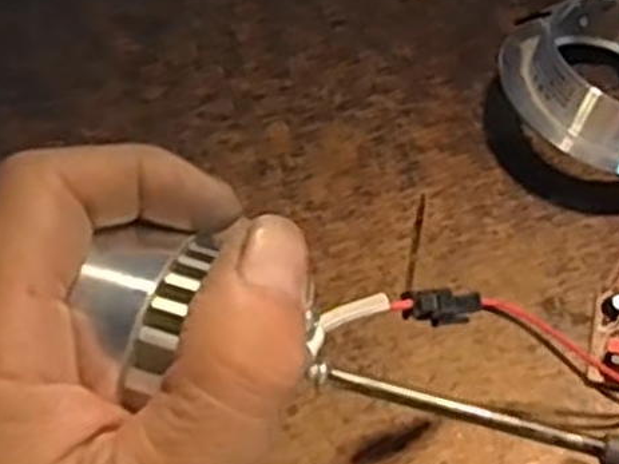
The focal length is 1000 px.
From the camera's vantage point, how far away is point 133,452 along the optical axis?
7.63 inches

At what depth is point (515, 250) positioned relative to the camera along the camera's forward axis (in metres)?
0.347

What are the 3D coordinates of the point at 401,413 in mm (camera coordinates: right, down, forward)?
(29, 57, 320)

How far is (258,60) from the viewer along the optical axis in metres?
0.402

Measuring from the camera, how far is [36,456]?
0.194m

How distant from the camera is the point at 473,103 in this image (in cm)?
38.2

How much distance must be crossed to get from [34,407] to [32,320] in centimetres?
1.6

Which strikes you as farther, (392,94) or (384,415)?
(392,94)

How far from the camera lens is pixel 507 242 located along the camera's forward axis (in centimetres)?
34.9

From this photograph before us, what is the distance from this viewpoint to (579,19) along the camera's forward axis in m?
0.372

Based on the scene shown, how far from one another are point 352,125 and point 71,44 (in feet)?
0.391

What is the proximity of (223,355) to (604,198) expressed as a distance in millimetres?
206

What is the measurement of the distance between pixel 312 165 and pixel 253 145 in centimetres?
2.4

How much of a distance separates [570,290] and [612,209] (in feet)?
0.123

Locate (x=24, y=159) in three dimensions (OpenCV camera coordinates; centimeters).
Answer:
(-5.8, -1.5, 21.6)

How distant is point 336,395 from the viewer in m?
0.325

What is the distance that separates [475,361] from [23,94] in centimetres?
20.0

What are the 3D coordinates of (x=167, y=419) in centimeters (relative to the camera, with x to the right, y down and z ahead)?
(-2.5, 3.4, 19.3)

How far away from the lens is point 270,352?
7.57 inches
